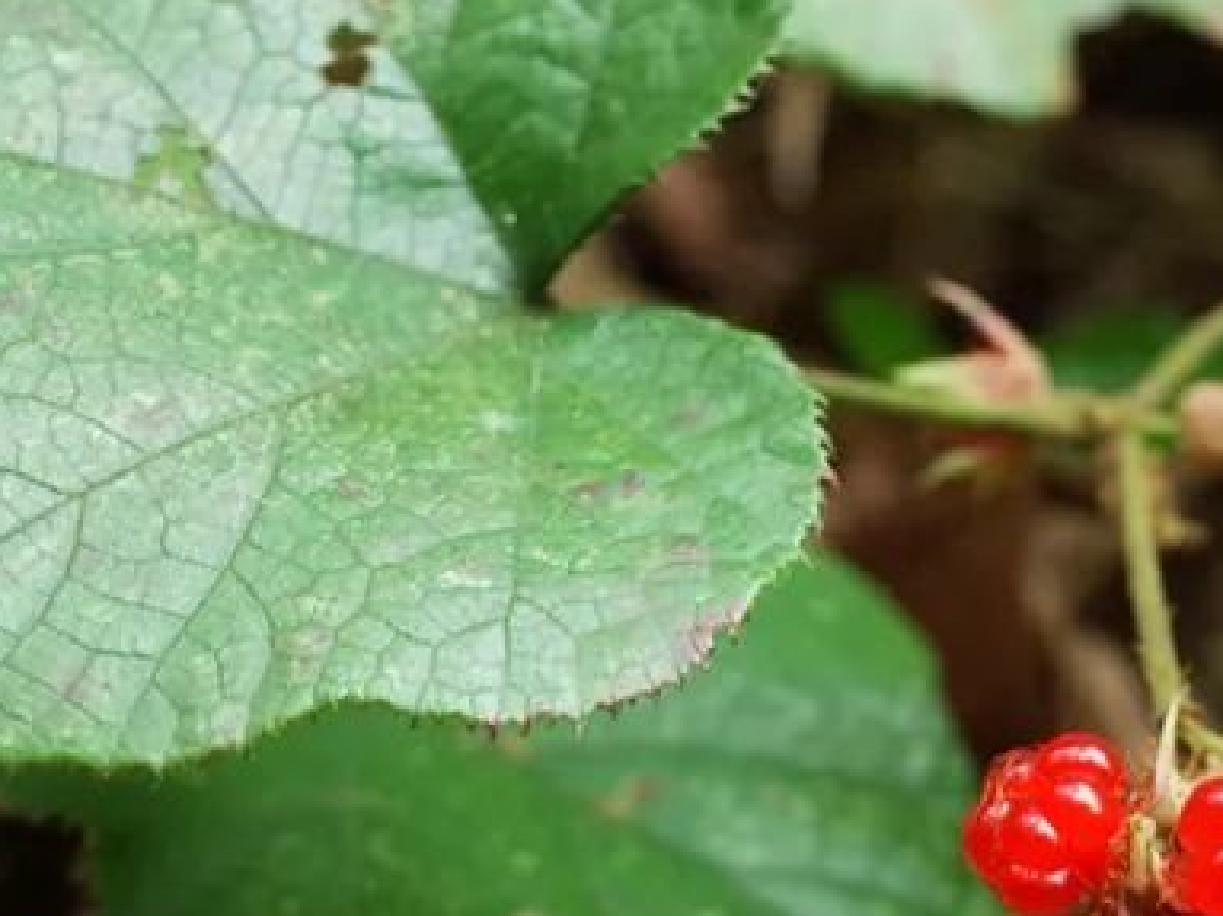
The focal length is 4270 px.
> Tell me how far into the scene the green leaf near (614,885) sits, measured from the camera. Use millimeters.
272 mm
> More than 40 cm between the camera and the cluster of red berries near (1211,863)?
No
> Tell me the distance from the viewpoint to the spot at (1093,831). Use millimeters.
237 mm
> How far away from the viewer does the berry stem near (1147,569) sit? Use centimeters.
25.7 cm
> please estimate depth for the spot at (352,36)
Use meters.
0.258 m
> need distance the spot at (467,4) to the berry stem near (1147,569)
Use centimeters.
5.4 cm
